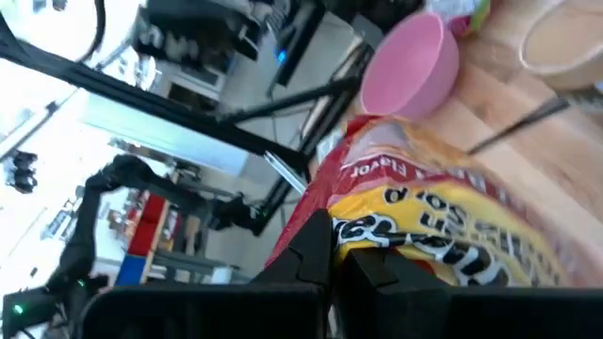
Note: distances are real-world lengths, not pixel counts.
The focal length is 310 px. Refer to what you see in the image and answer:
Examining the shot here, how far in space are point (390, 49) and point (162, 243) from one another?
337.9 centimetres

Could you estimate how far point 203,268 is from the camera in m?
3.26

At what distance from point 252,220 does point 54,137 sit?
3868mm

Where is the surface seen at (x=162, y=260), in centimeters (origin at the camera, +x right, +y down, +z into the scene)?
(-142.5, 91.1, 311.2)

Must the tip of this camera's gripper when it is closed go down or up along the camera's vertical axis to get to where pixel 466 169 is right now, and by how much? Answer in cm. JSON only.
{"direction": "up", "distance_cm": 1.9}

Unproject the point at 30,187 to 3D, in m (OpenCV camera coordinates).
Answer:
(-3.109, 0.190, 3.473)

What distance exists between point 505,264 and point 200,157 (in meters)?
4.43

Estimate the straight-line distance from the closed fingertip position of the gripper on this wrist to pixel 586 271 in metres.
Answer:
0.24

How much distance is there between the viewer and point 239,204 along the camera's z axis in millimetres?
840

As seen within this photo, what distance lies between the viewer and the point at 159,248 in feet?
10.30

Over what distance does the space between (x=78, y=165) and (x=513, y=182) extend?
14.787 feet

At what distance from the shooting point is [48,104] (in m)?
3.13

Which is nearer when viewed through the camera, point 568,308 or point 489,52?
point 568,308

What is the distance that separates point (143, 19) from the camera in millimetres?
222

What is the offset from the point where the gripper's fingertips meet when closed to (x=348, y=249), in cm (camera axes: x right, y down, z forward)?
(0.1, 0.1, -3.2)

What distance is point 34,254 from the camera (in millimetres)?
3522

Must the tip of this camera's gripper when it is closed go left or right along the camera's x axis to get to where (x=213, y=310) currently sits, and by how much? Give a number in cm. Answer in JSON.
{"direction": "left", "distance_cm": 2.1}

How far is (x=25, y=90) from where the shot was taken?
3.08m

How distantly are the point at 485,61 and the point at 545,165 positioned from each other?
0.534 feet

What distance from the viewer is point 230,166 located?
446.5cm

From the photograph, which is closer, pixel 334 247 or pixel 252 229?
pixel 334 247

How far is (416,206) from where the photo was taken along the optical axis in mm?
84

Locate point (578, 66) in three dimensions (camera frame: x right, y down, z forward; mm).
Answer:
(163, -62, 179)

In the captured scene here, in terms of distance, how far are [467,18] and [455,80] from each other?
75 mm

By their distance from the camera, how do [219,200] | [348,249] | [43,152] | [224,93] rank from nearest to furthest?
[348,249]
[219,200]
[43,152]
[224,93]

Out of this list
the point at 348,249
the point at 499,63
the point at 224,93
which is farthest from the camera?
the point at 224,93

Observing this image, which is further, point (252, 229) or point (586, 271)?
point (252, 229)
